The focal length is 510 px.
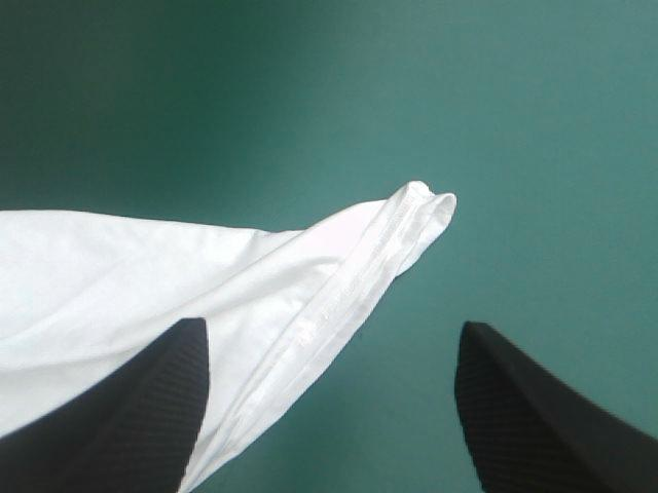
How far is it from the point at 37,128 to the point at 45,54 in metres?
0.063

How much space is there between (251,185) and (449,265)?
6.28 inches

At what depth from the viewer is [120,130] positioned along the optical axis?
39.2 centimetres

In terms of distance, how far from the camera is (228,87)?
15.92 inches

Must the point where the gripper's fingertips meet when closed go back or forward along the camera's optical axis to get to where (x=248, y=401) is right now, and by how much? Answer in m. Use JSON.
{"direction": "forward", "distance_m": 0.201}

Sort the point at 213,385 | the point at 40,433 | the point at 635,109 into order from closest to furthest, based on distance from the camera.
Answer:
the point at 40,433 < the point at 213,385 < the point at 635,109

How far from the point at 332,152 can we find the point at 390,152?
1.76 inches

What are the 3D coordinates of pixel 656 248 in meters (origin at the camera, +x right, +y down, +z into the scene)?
(0.239, 0.019, 0.374)

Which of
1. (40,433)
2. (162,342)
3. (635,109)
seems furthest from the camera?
(635,109)

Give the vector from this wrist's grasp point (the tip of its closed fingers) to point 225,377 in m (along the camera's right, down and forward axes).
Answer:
(-0.068, 0.069, 0.210)

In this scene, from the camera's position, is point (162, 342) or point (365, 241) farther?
point (365, 241)

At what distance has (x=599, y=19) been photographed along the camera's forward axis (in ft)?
1.389

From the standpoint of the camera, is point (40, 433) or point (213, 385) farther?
point (213, 385)

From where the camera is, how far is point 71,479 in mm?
61

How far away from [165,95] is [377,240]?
20.2 centimetres

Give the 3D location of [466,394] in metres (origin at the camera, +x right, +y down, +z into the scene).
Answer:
(0.031, 0.039, 0.114)

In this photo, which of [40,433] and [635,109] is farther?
[635,109]

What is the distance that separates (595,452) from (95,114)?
406 millimetres

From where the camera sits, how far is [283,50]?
1.360ft

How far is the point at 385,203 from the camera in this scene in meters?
0.379

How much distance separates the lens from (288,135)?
39.6 centimetres

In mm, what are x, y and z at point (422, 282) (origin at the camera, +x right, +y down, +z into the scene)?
(68, 44, 369)

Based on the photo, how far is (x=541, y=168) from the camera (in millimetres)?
391

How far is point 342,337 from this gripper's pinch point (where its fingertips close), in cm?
23.5

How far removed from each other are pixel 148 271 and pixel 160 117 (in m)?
0.121

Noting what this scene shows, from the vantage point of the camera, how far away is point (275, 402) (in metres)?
0.330

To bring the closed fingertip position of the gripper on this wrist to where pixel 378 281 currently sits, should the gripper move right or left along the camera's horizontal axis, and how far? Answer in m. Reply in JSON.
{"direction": "right", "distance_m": 0.035}
